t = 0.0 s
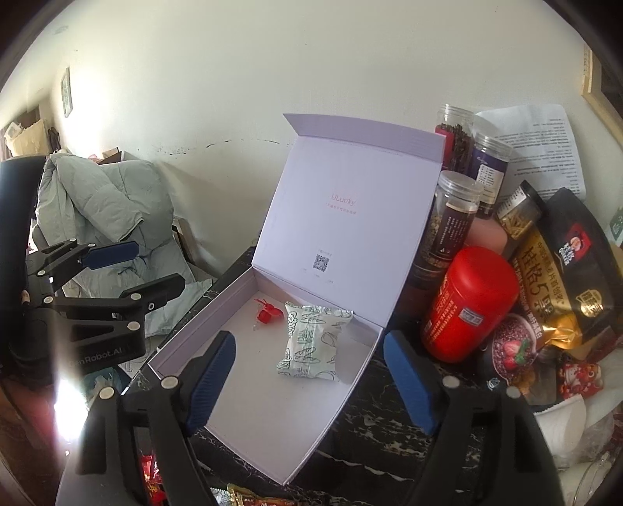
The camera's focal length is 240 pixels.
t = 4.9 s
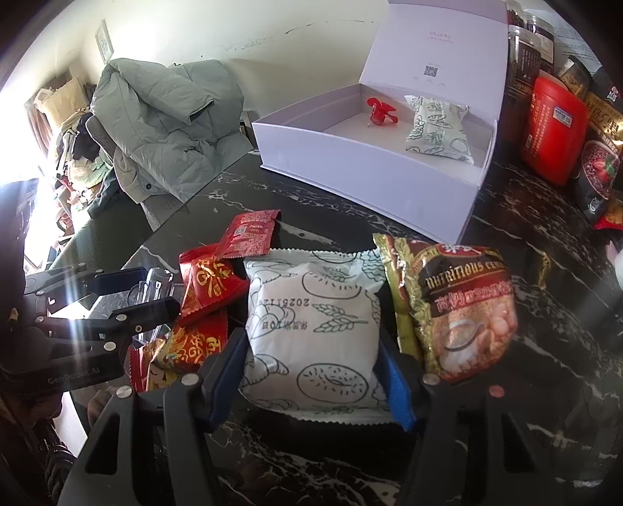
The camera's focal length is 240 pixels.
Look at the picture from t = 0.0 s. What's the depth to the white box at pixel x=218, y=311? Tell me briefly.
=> 33.9 cm, roughly.
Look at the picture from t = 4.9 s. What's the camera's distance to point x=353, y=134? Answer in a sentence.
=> That's 28.1 cm.
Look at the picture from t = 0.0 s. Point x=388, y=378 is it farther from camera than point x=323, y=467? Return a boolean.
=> True
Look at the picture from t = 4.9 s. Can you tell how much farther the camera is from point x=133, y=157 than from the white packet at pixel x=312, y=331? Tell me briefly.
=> Something like 36.7 cm.
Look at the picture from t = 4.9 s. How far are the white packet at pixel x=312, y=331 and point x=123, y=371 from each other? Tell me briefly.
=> 10.4 cm or so.
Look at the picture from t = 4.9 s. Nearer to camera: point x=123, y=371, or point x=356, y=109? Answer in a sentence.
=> Point x=123, y=371 sits closer.
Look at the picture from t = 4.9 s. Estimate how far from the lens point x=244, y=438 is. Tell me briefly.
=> Maybe 10.8 cm.
